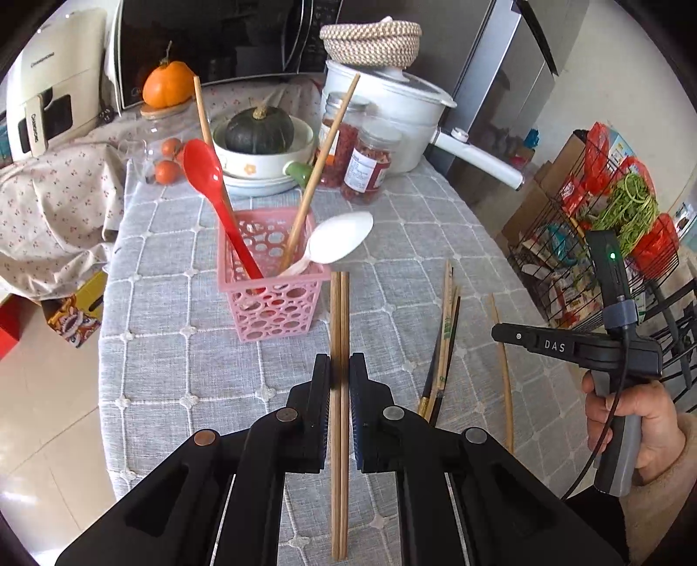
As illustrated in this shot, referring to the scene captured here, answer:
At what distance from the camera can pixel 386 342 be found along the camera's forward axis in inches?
10.87

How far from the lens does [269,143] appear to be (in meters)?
0.30

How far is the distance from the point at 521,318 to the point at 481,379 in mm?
144

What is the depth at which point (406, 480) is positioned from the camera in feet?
0.17

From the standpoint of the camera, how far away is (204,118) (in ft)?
0.49

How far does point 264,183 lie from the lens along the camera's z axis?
32.2 centimetres

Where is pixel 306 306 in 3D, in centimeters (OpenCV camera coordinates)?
(-2.8, 1.0, 21.6)

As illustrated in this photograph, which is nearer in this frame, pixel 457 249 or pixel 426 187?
pixel 457 249

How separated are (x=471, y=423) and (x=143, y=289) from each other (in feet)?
1.26

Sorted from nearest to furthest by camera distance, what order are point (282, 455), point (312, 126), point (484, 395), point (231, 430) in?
1. point (282, 455)
2. point (231, 430)
3. point (484, 395)
4. point (312, 126)

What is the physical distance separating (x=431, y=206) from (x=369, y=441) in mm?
445

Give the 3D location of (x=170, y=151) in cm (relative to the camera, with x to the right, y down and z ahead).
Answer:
(-27.1, -22.7, 31.8)

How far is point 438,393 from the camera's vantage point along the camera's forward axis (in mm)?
245

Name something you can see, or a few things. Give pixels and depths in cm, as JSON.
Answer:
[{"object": "dark green squash", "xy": [259, 131], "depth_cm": 29.0}, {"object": "pink perforated basket", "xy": [279, 314], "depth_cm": 21.7}, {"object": "white pot", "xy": [392, 118], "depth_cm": 34.8}, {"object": "white spoon", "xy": [340, 237], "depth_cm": 17.6}, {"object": "red spoon", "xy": [205, 170], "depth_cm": 15.9}, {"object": "desk", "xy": [174, 348], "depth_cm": 21.8}]

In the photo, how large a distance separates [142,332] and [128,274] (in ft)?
0.27

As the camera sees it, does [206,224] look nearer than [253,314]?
No

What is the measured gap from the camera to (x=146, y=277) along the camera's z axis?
0.809ft

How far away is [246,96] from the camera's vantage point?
0.45 m
